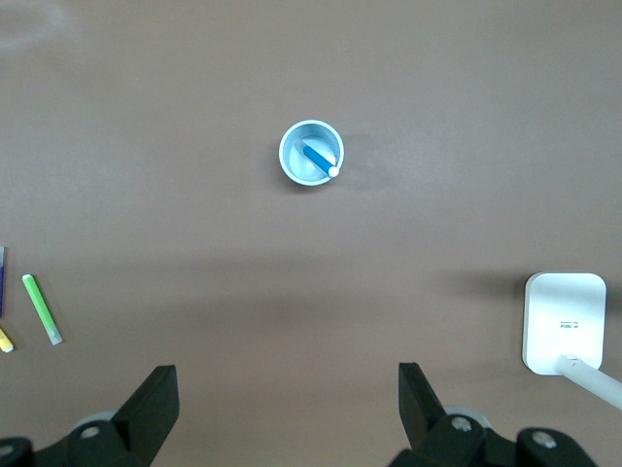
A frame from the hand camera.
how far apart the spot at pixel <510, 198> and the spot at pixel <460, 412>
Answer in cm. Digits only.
36.5

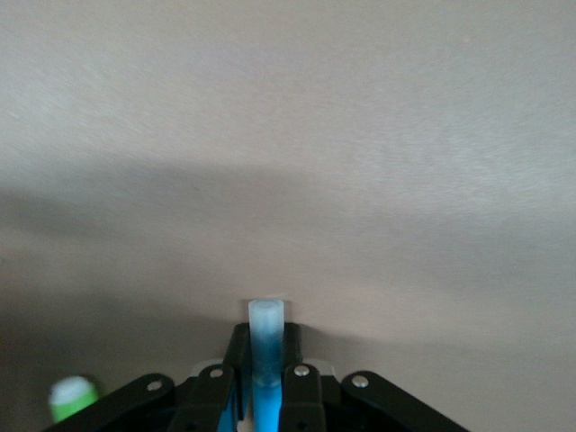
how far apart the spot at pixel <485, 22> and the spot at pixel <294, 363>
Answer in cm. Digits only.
15.1

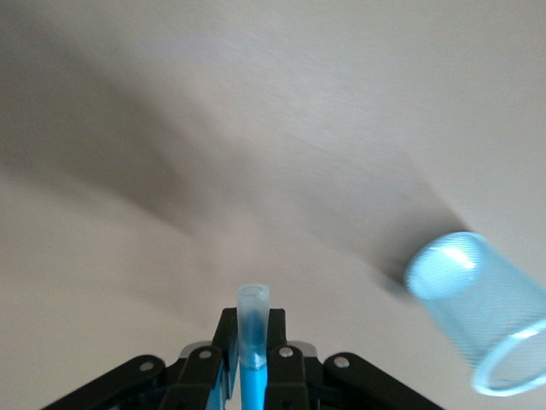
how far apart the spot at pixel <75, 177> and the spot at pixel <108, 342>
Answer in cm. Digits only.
14.9

